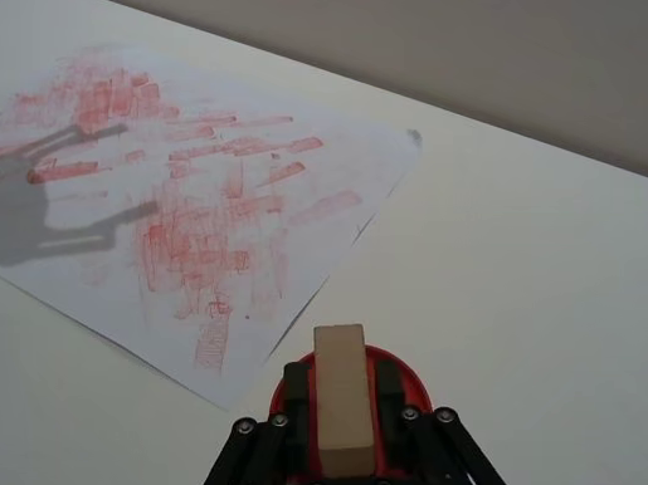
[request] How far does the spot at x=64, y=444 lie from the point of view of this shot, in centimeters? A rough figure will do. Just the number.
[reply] 20
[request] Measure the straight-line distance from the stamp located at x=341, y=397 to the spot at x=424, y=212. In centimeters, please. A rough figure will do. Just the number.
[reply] 14
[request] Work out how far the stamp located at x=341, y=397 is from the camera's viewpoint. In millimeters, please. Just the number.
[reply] 152
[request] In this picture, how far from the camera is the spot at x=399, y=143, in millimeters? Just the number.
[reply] 308
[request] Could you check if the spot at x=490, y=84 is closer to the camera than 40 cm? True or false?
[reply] true
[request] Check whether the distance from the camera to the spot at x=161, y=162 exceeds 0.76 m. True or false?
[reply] false
